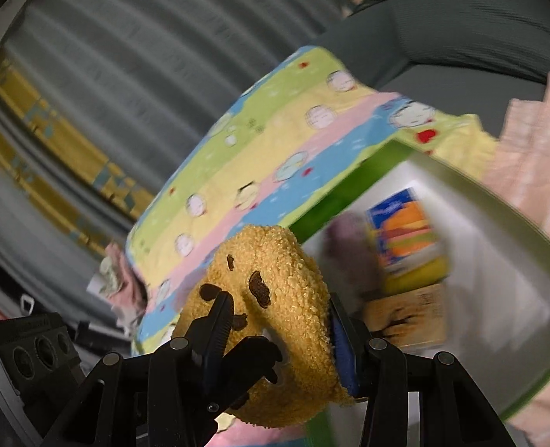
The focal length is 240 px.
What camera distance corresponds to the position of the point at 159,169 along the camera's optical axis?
104.6 centimetres

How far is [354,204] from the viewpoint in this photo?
0.281 m

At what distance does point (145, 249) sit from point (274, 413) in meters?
0.837

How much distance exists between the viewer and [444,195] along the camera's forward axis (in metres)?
0.213

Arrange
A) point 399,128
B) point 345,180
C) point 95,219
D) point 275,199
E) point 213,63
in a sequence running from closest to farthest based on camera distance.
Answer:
point 345,180, point 399,128, point 275,199, point 213,63, point 95,219

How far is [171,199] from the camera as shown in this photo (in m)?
0.733

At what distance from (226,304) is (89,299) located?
1.814 metres

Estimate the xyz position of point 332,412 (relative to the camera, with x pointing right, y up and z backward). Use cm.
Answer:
(4.2, -13.9, -13.4)

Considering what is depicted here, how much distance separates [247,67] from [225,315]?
112.6 centimetres

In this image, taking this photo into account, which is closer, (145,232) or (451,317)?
(451,317)

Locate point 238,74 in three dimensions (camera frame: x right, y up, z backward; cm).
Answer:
(-16.5, 67.9, -93.1)

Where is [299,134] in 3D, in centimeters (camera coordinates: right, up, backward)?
(6.6, 24.3, -61.8)

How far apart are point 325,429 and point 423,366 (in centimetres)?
11.2

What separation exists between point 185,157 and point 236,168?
0.499 m

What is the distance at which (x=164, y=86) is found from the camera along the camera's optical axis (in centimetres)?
87.3

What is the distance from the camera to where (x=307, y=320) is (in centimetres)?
9.7

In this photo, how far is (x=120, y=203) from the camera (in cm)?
108.8

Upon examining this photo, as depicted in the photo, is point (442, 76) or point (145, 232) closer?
point (442, 76)

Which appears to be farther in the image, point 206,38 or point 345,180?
point 206,38

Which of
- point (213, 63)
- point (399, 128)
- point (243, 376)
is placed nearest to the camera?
point (243, 376)

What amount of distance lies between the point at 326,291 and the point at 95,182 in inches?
52.65

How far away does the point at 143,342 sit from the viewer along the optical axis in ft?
1.969

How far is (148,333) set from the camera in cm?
61.1
